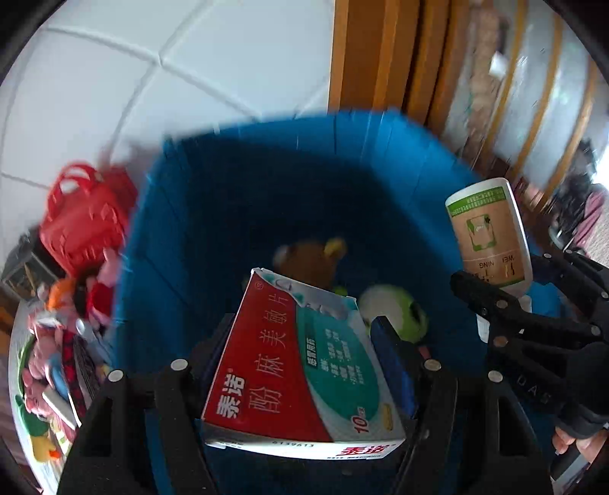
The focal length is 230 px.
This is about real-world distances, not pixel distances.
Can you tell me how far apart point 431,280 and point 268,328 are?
0.327m

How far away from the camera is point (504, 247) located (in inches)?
3.71

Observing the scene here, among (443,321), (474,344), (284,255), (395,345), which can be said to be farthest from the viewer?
(284,255)

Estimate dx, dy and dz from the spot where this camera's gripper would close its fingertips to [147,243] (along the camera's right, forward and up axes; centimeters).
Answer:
(-14.4, 5.2, 4.7)

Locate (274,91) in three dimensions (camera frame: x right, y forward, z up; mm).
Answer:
(-80, 520, 454)

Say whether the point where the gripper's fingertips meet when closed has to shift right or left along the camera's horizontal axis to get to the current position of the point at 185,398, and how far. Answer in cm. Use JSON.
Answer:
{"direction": "left", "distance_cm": 3.8}

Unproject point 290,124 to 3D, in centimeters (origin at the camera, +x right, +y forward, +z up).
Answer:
(-2.2, 34.8, 22.2)

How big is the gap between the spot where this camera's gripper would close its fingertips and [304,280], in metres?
0.264

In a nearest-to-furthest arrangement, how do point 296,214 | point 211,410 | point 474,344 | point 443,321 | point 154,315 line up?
point 211,410 < point 154,315 < point 474,344 < point 443,321 < point 296,214

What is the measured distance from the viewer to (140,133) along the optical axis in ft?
1.402

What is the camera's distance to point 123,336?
0.372 feet

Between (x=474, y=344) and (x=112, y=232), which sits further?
(x=112, y=232)

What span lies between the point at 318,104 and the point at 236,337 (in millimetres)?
720

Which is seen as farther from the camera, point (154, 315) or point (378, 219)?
point (378, 219)

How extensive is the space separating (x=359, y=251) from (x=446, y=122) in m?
0.679

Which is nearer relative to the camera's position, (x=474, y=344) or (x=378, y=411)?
(x=378, y=411)

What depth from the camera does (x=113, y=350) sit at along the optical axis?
0.102 metres

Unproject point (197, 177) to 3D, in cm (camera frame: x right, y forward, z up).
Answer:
(-18.6, 36.5, 14.0)

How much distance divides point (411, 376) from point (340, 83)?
2.109 feet

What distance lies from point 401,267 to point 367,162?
22.0 cm

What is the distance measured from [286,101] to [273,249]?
429mm

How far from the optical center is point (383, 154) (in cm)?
38.6

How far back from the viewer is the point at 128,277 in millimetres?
142

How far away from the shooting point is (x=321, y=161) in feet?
1.374

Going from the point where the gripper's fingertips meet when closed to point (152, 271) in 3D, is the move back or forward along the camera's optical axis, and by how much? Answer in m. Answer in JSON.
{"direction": "forward", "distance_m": 0.047}

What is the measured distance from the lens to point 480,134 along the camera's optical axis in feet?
2.429

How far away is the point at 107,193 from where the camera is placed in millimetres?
355
